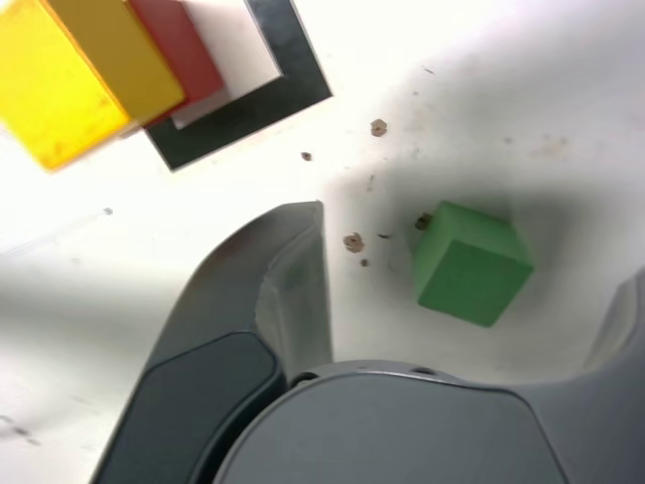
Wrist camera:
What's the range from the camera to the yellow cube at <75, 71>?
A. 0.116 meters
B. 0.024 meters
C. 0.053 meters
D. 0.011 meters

A

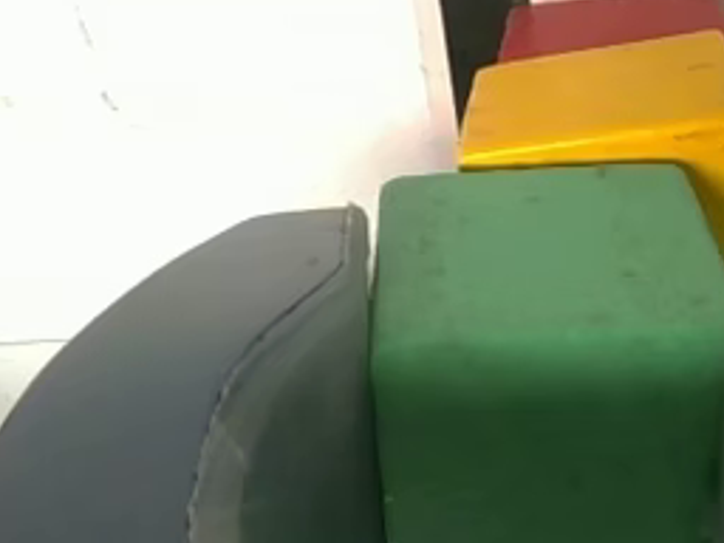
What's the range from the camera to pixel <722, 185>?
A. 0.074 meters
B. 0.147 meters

B

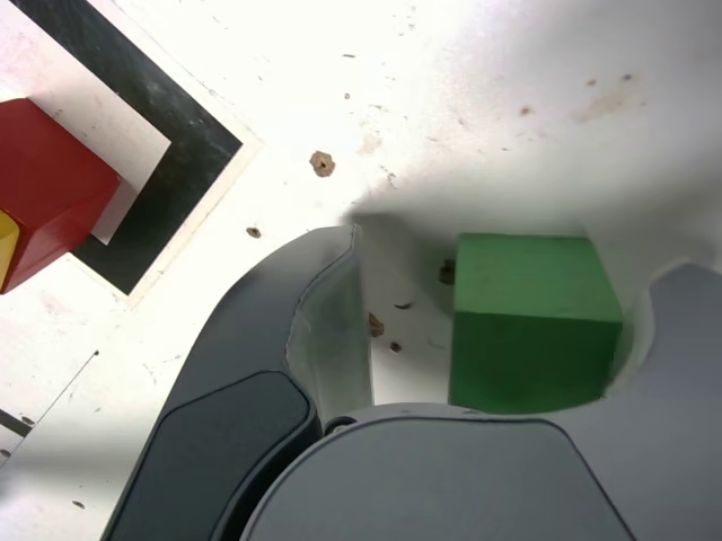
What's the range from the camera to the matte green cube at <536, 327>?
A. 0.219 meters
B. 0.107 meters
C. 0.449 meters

B

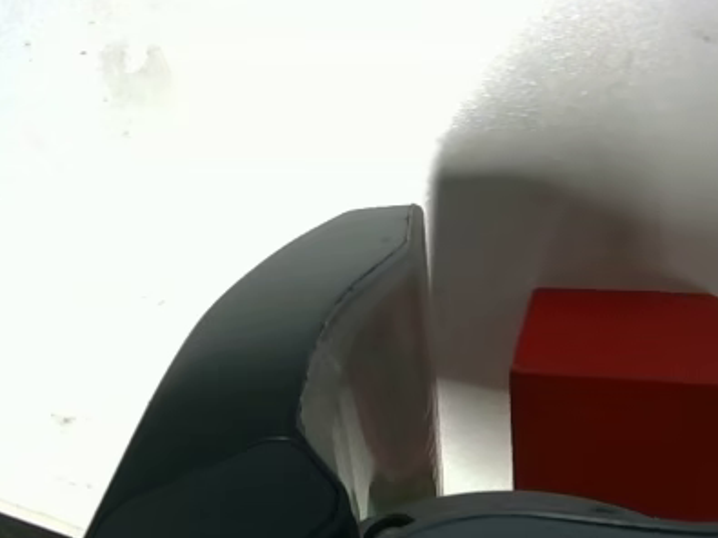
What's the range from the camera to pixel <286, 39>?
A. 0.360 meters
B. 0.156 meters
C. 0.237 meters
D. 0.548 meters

B

